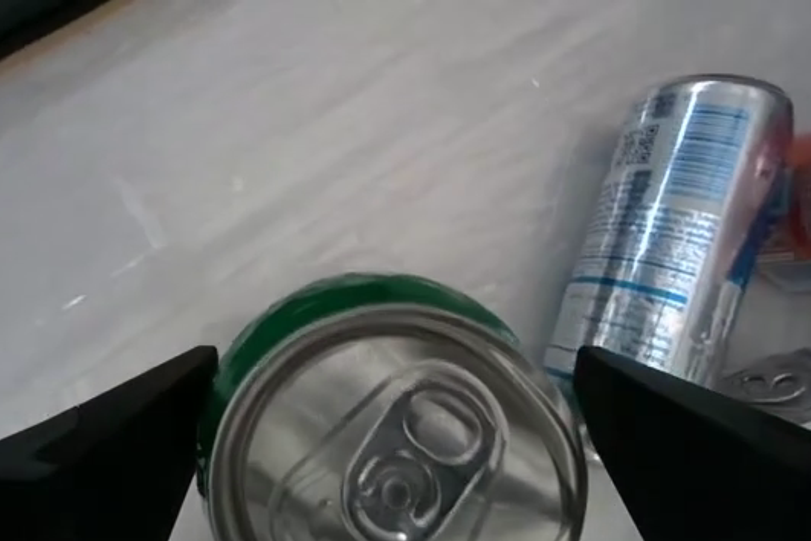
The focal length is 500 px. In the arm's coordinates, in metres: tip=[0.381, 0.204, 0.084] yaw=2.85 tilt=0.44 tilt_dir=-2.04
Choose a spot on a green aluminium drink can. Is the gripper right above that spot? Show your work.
Green aluminium drink can: at (391, 440)
Spot straight below the gripper: (392, 365)
Error right in the picture ≈ -0.004 m
Error up in the picture ≈ -0.011 m
Picture right, in the arm's axes = (cos(yaw), sin(yaw)) = (cos(2.85), sin(2.85)) = (-0.958, 0.287)
Picture up, in the arm's axes = (-sin(yaw), cos(yaw)) = (-0.287, -0.958)
Move = error right × picture right + error up × picture up = -0.004 × (-0.958, 0.287) + (-0.011) × (-0.287, -0.958) = (0.007, 0.009) m
Goal = tip + move = (0.381, 0.204) + (0.007, 0.009) = (0.388, 0.213) m
Length of the move = √(0.007² + 0.009²) = 0.011 m
Lined up (within 0.02 m)? 0.011 < 0.02, so yes
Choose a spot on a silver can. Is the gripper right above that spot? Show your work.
Silver can: at (675, 231)
Spot straight below the gripper: (392, 365)
Error right in the picture ≈ 0.095 m
Error up in the picture ≈ 0.038 m
Picture right, in the arm's axes = (cos(yaw), sin(yaw)) = (cos(2.85), sin(2.85)) = (-0.958, 0.287)
Picture up, in the arm's axes = (-sin(yaw), cos(yaw)) = (-0.287, -0.958)
Move = error right × picture right + error up × picture up = 0.095 × (-0.958, 0.287) + 0.038 × (-0.287, -0.958) = (-0.102, -0.009) m
Goal = tip + move = (0.381, 0.204) + (-0.102, -0.009) = (0.279, 0.195) m
Length of the move = √((-0.102)² + (-0.009)²) = 0.102 m
Lined up (within 0.02 m)? 0.102 ≥ 0.02, so no
